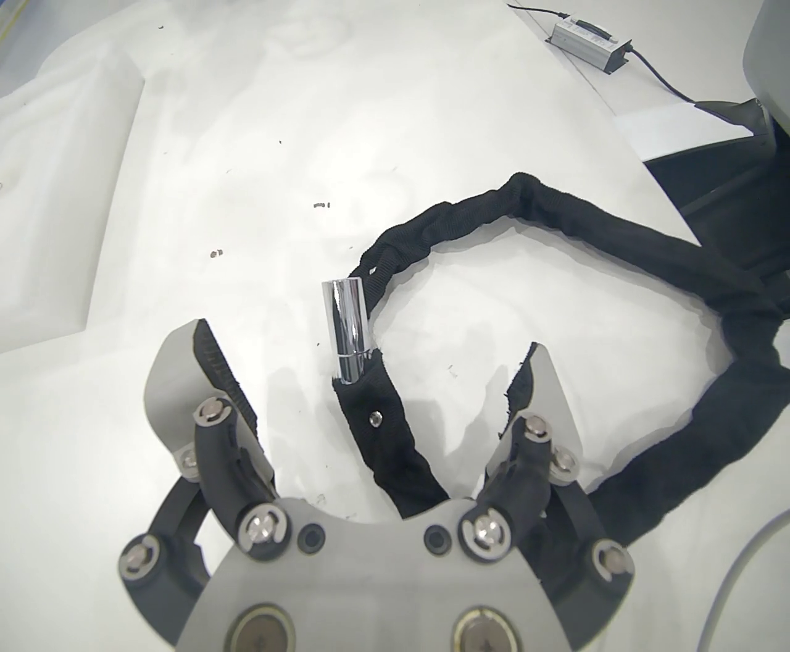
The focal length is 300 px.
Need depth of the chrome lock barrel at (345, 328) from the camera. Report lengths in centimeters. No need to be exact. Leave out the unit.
13
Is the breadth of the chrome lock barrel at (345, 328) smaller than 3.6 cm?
yep
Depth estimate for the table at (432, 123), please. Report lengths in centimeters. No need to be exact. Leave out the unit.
21
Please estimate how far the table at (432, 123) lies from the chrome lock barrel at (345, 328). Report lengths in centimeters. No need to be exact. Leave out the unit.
18
